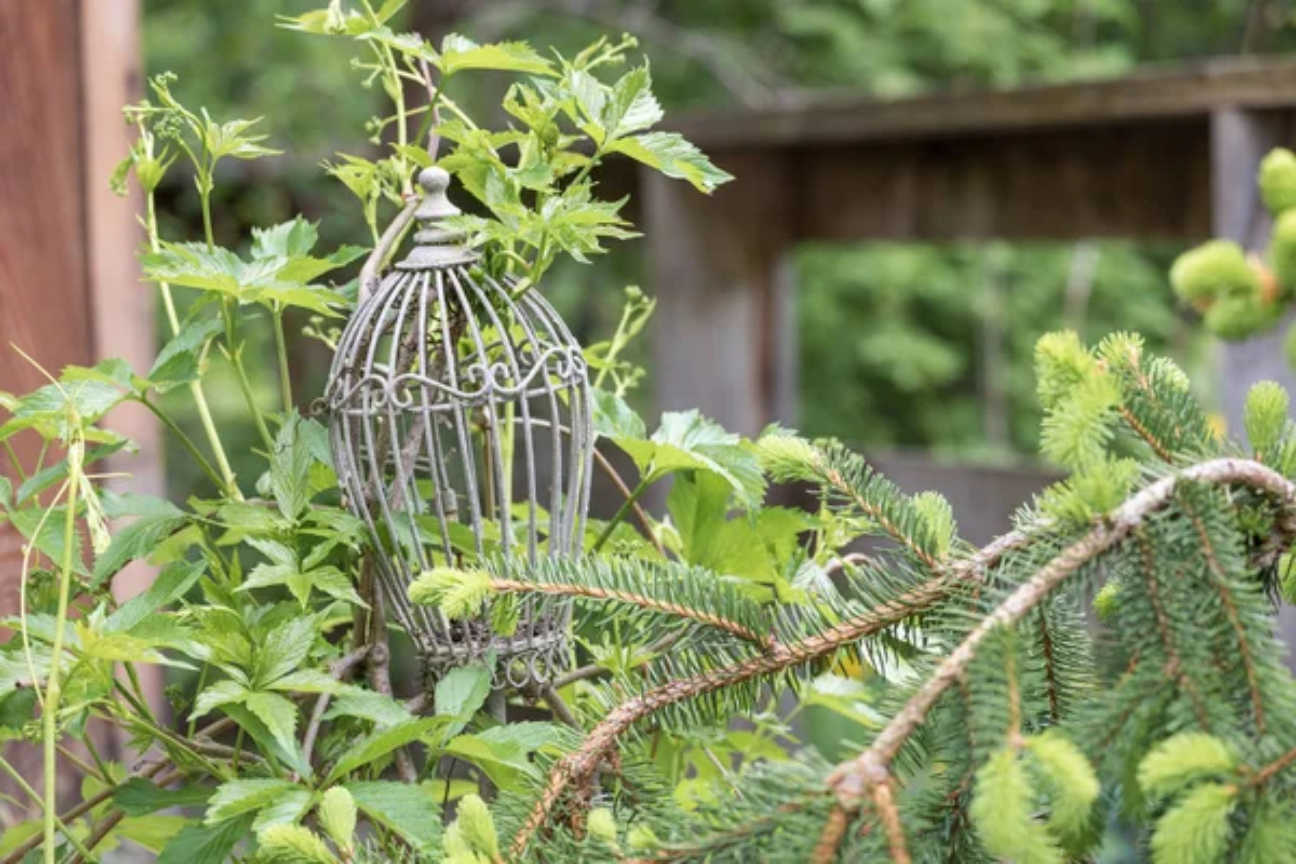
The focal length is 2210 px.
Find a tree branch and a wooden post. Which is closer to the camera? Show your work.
Tree branch: pixel (741, 675), depth ≈ 122.2 cm
Wooden post: pixel (1253, 234), depth ≈ 249.0 cm
Comparison: 122.2 < 249.0
Closer: tree branch
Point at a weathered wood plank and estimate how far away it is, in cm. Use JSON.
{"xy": [1009, 184], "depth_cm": 296.3}
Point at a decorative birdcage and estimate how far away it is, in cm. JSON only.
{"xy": [463, 441], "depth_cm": 126.4}
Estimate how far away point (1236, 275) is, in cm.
204.1
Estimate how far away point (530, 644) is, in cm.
129.5
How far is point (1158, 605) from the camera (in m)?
1.15
